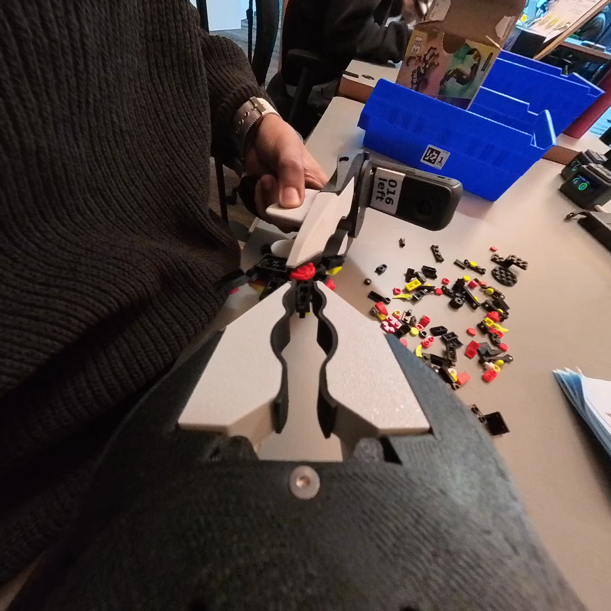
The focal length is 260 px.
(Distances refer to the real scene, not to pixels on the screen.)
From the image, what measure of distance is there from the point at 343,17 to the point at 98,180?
96.7 cm

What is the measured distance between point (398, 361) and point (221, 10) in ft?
16.472

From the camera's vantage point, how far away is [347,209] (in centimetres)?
20.8

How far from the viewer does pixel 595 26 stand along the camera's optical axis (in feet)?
9.235

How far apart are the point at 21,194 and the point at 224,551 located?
0.511 ft

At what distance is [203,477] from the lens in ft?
0.166

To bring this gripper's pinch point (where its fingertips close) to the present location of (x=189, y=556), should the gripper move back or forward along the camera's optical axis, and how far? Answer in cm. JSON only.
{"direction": "back", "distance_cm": 11.2}

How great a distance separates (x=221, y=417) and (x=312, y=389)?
5.95 inches

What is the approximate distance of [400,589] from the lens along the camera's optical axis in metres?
0.038

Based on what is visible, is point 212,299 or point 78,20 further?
point 212,299

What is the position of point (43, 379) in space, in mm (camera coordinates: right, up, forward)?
(-132, -37, 129)

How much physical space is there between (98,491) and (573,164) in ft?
2.899

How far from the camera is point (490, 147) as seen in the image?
403mm

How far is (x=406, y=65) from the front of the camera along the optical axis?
455 millimetres

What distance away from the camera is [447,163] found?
44.8cm

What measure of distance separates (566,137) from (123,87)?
3.346 ft

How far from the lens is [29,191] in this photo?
112 millimetres

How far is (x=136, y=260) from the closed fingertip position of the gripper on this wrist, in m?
0.102

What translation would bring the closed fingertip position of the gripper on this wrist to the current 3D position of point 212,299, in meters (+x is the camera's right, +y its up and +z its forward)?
(-0.073, -0.010, 0.049)

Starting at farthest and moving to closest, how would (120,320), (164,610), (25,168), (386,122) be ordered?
(386,122) > (120,320) > (25,168) > (164,610)

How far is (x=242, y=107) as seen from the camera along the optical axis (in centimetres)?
24.6

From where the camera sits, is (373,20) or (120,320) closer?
(120,320)

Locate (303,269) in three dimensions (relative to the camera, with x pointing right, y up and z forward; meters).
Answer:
(-0.001, 0.023, 0.163)

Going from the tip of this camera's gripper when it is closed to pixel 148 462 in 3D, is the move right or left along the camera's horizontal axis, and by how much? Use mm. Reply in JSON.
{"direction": "left", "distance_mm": 35}

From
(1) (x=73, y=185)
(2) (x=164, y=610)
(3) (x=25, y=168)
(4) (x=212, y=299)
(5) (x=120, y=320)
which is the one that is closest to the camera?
(2) (x=164, y=610)

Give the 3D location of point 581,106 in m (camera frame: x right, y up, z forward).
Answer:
(0.633, 0.455, 0.587)

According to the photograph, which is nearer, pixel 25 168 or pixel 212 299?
pixel 25 168
